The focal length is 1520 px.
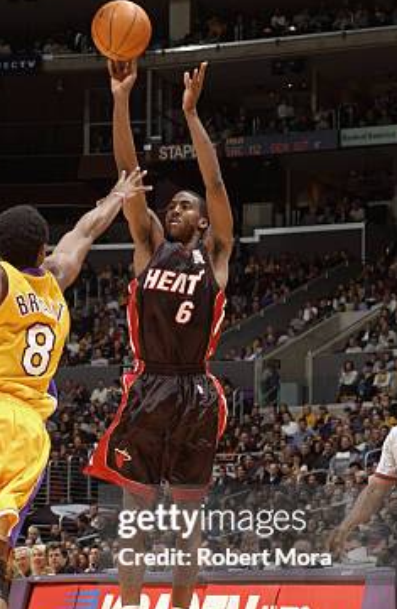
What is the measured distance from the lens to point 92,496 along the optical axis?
2117 cm

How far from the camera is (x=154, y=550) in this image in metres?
11.9

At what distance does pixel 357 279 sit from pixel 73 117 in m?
12.7

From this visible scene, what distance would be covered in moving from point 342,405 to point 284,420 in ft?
4.57

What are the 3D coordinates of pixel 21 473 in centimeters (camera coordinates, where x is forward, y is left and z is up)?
(636, 75, -71)

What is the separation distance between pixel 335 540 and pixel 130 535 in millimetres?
3229

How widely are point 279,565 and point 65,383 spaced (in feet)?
67.8

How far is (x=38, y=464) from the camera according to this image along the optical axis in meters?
6.44

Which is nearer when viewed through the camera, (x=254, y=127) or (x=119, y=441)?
(x=119, y=441)

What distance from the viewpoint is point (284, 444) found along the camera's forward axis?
82.7 feet

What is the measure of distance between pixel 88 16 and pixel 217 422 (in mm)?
36391

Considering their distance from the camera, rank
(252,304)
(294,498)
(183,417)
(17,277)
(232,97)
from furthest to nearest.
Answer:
(232,97), (252,304), (294,498), (183,417), (17,277)

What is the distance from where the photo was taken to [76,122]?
4534 cm

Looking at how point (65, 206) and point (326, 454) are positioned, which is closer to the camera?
point (326, 454)

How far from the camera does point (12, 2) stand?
136ft

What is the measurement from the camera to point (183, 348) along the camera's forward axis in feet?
26.6

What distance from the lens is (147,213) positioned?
317 inches

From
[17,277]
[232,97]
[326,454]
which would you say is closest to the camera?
[17,277]

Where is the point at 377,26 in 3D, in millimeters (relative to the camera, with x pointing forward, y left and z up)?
(38621, -4513, 7020)

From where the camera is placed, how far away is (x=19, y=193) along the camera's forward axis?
146 ft

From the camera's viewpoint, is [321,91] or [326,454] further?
[321,91]

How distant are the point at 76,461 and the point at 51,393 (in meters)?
18.7

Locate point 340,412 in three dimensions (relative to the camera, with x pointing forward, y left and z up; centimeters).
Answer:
(2837, -265, -202)
